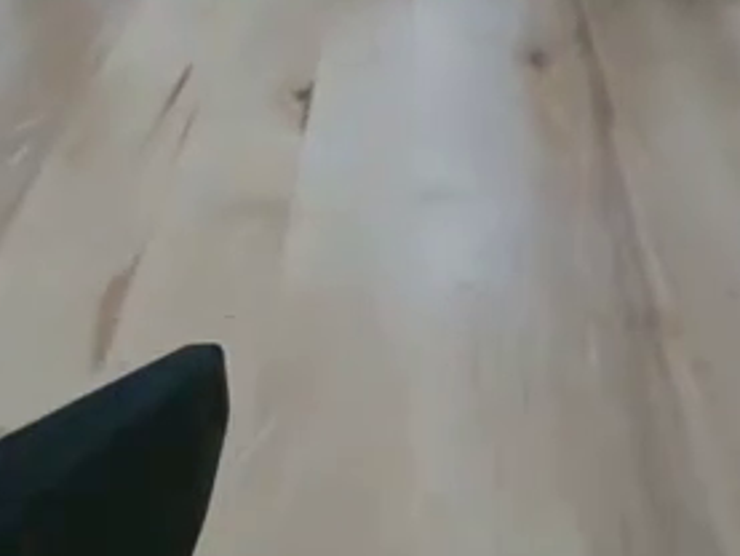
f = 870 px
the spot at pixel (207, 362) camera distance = 101 mm
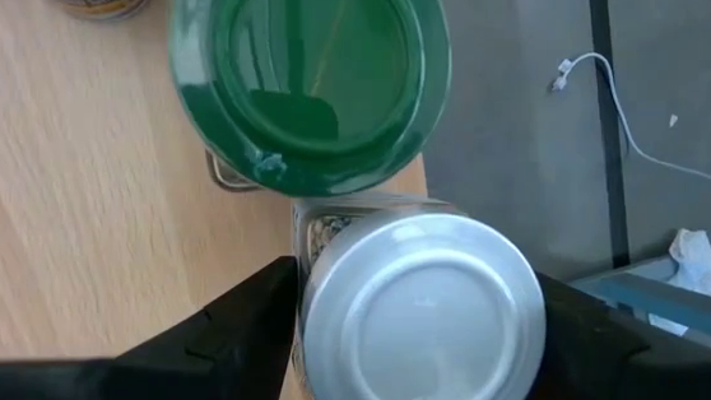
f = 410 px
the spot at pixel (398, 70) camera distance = 66 mm
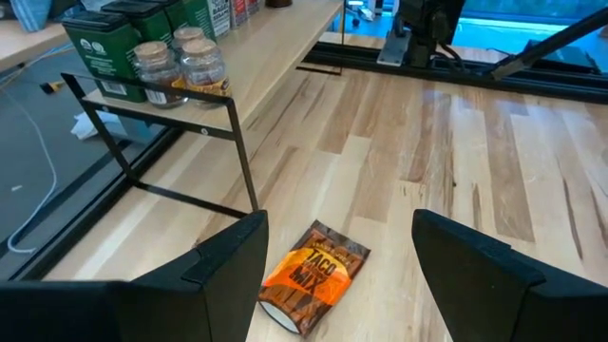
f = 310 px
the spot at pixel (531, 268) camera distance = 64 mm
